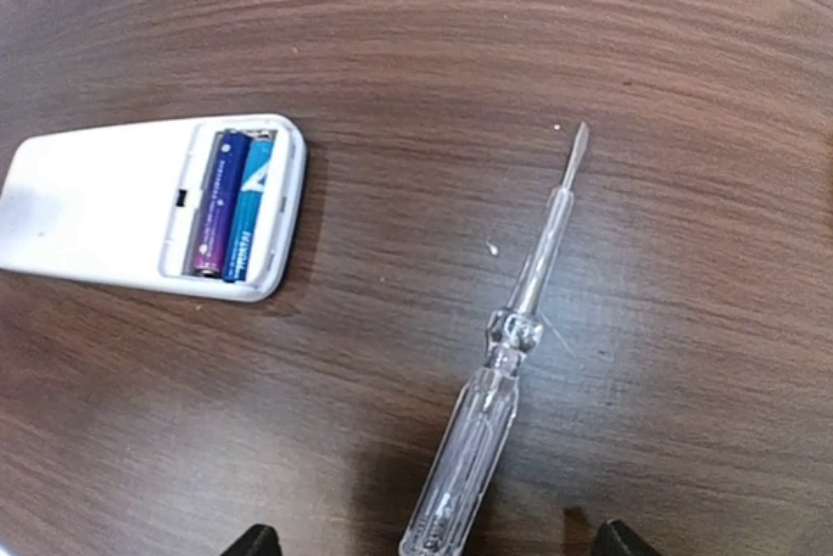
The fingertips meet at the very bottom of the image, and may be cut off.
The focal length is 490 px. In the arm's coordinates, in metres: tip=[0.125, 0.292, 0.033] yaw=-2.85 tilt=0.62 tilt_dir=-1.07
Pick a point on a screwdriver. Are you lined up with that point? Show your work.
Screwdriver: pixel (474, 438)
Going straight down, the gripper lands at: (451, 523)
Error right in the image ≈ 0.007 m
Error up in the image ≈ 0.023 m
Image right, in the arm's axes = (cos(yaw), sin(yaw)) = (cos(-2.85), sin(-2.85)) = (-0.958, -0.287)
Image up, in the arm's axes = (-sin(yaw), cos(yaw)) = (0.287, -0.958)
Move = error right × image right + error up × image up = 0.007 × (-0.958, -0.287) + 0.023 × (0.287, -0.958) = (0.000, -0.024) m
Target = tip + move = (0.125, 0.292) + (0.000, -0.024) = (0.125, 0.268) m
Length of the move = √(0.000² + (-0.024)²) = 0.024 m
Lined up (within 0.02 m)? 0.024 ≥ 0.02, so no
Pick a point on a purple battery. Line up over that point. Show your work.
Purple battery: pixel (223, 184)
Going straight down, the gripper lands at: (451, 523)
Error right in the image ≈ -0.061 m
Error up in the image ≈ 0.092 m
Image right, in the arm's axes = (cos(yaw), sin(yaw)) = (cos(-2.85), sin(-2.85)) = (-0.958, -0.287)
Image up, in the arm's axes = (-sin(yaw), cos(yaw)) = (0.287, -0.958)
Move = error right × image right + error up × image up = -0.061 × (-0.958, -0.287) + 0.092 × (0.287, -0.958) = (0.085, -0.071) m
Target = tip + move = (0.125, 0.292) + (0.085, -0.071) = (0.210, 0.221) m
Length of the move = √(0.085² + (-0.071)²) = 0.111 m
Lined up before moving (within 0.02 m)? 0.111 ≥ 0.02, so no
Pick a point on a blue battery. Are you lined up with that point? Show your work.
Blue battery: pixel (260, 148)
Going straight down, the gripper lands at: (451, 523)
Error right in the image ≈ -0.050 m
Error up in the image ≈ 0.102 m
Image right, in the arm's axes = (cos(yaw), sin(yaw)) = (cos(-2.85), sin(-2.85)) = (-0.958, -0.287)
Image up, in the arm's axes = (-sin(yaw), cos(yaw)) = (0.287, -0.958)
Move = error right × image right + error up × image up = -0.050 × (-0.958, -0.287) + 0.102 × (0.287, -0.958) = (0.077, -0.083) m
Target = tip + move = (0.125, 0.292) + (0.077, -0.083) = (0.202, 0.209) m
Length of the move = √(0.077² + (-0.083)²) = 0.113 m
Lined up (within 0.02 m)? 0.113 ≥ 0.02, so no
